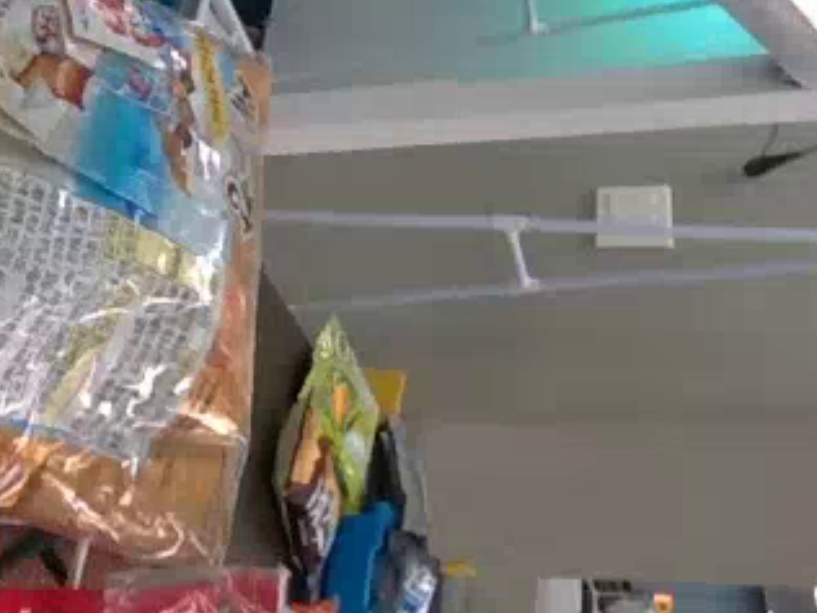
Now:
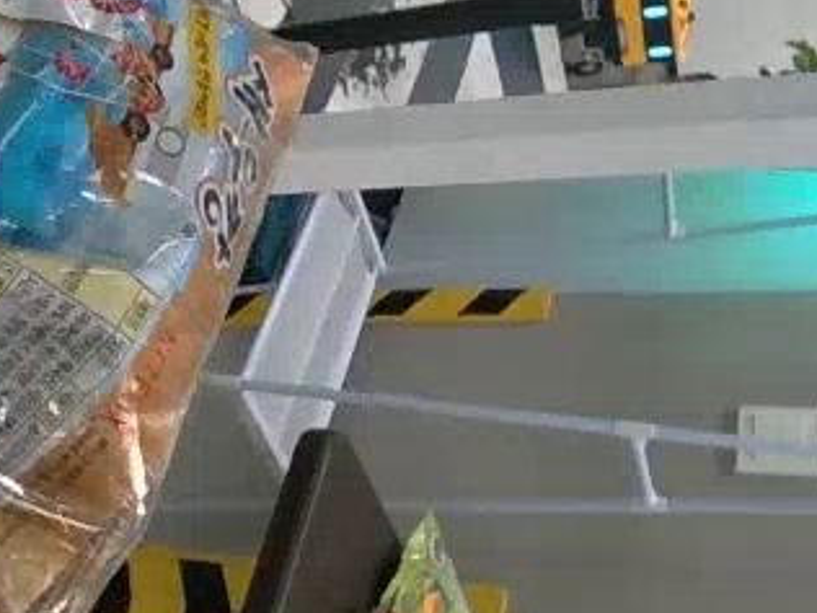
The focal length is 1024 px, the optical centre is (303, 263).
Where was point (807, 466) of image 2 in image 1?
[657, 240]
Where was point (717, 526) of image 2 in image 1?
[581, 298]
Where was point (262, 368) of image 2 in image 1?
hidden
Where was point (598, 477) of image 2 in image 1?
[481, 266]
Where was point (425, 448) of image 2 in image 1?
[318, 252]
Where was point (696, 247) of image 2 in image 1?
[557, 40]
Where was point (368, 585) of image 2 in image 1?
[286, 387]
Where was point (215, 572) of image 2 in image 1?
hidden
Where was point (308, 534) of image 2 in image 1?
hidden
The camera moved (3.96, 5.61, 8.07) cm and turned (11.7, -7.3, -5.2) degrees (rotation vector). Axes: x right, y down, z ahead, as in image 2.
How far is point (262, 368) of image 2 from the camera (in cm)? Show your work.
In image 1: hidden, so can't triangulate
Depth by eye ≈ 152.4 cm
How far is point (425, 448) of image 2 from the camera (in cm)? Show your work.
In image 1: (318, 252)
Lens distortion: small
Corrected for the turn = (318, 252) rotated by (-11.7, 7.3, 5.2) degrees = (443, 472)
Parallax in y = 472 - 448 = 24 px
Pixels from centre = 472 - 263 = 209 px
Depth = (focal length × move down - pixels from centre × move ahead) / parallax = (1024 × 5.61 - 209 × 8.07) / 24 = (5744.64 - 1686.63) / 24 = 4058.01 / 24 = 169.1 cm
